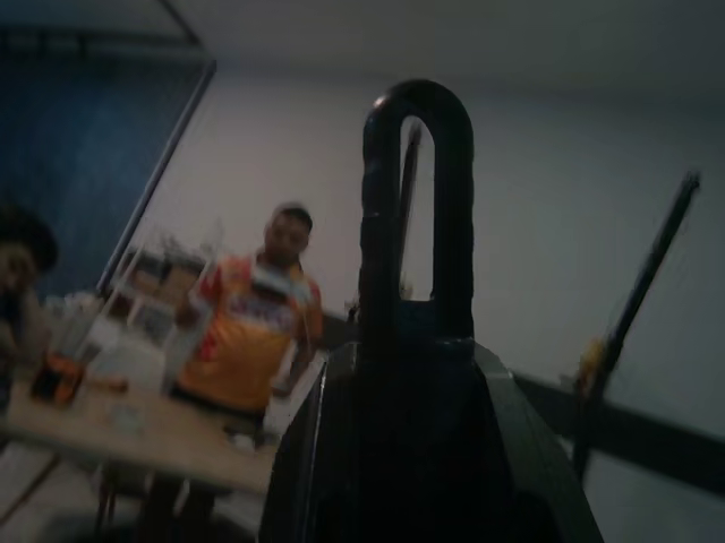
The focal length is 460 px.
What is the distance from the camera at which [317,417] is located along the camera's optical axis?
0.255 feet

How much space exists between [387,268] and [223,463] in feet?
3.57

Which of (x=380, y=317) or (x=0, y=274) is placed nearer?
(x=380, y=317)

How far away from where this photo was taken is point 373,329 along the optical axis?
0.09 metres

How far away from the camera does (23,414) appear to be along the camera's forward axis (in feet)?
2.92

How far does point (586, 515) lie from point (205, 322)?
5.096 feet

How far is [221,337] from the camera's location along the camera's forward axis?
57.73 inches

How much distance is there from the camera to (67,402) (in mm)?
1031

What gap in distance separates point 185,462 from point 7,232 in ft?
2.41

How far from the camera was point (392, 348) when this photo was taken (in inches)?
3.32

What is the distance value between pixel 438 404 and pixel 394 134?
0.05 metres

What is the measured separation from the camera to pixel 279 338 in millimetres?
1513

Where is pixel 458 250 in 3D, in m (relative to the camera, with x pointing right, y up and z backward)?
(0.018, 0.003, -0.089)

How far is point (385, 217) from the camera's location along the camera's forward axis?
84 mm

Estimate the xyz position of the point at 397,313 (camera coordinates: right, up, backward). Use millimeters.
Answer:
(6, -9, -86)

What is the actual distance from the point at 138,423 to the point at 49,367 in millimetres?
233

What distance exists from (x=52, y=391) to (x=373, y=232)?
1.20m

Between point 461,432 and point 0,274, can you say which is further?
point 0,274

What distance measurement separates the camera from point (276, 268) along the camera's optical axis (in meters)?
1.52

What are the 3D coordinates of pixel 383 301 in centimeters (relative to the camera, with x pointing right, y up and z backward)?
(0.4, -0.6, -8.5)

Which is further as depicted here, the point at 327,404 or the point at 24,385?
the point at 24,385
